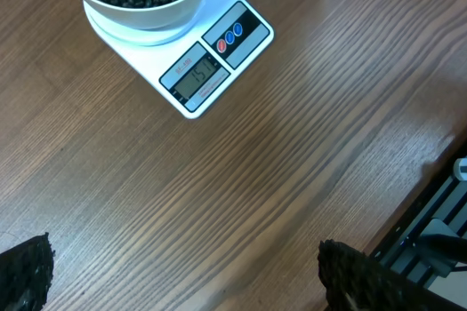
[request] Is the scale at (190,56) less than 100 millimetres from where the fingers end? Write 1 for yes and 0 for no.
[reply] 0
